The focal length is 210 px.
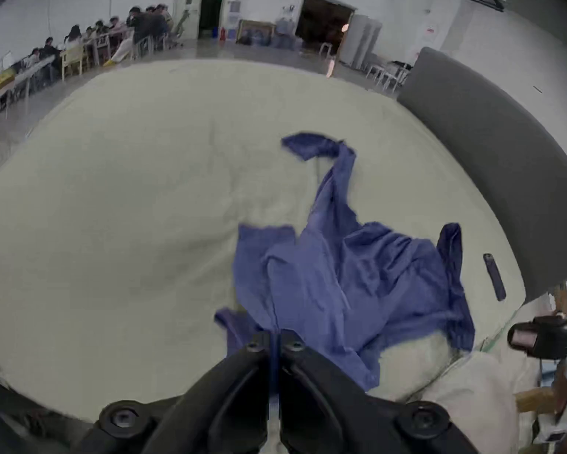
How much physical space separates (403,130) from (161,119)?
950mm

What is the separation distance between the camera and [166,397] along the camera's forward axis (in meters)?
0.16

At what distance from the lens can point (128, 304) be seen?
0.675ft

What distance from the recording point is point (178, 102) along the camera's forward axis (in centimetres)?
50.3

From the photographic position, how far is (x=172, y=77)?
0.64 m

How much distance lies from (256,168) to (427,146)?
0.85 meters

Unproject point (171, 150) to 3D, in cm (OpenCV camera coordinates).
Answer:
(-22.8, -16.2, 37.6)

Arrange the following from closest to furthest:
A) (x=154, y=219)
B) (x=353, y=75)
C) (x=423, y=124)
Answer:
(x=154, y=219)
(x=423, y=124)
(x=353, y=75)

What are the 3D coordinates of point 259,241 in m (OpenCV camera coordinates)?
(-0.033, 0.020, 0.293)

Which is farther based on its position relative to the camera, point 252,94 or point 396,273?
point 252,94

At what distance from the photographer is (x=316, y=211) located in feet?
1.14

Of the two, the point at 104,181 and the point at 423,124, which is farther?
the point at 423,124

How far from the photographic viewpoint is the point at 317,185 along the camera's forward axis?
16.02 inches

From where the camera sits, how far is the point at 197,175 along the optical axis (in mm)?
350

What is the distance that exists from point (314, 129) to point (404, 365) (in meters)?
0.58

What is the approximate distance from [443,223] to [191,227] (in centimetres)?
60.4

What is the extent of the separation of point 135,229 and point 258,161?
0.26 metres

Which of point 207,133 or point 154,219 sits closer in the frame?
point 154,219

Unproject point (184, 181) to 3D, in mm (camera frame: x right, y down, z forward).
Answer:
(-173, -82, 336)

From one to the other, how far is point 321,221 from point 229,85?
2.135ft

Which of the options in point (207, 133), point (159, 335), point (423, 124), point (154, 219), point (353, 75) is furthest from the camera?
point (353, 75)

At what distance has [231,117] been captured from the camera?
493mm

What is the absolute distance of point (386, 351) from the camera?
244mm
